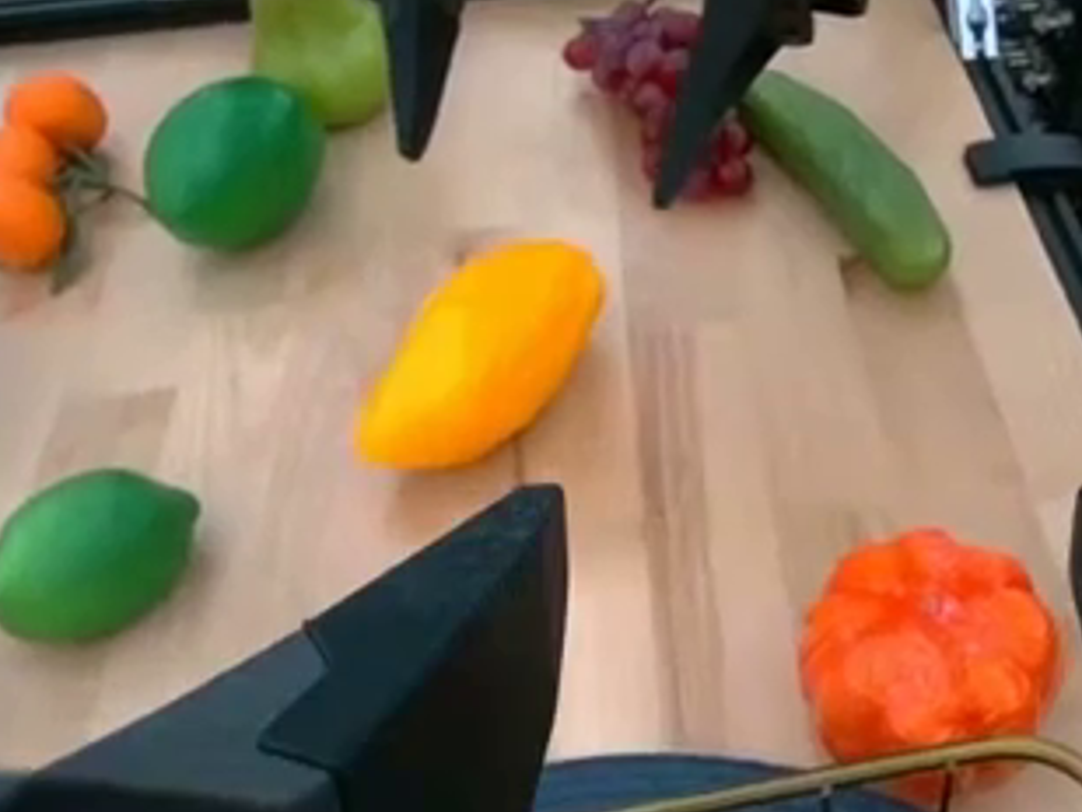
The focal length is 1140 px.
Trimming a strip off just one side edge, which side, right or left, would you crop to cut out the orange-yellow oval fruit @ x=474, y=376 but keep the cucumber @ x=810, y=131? Left.
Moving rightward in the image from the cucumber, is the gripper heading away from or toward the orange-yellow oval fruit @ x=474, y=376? Away from.
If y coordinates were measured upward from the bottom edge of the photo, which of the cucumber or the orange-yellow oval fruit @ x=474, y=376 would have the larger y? The cucumber.
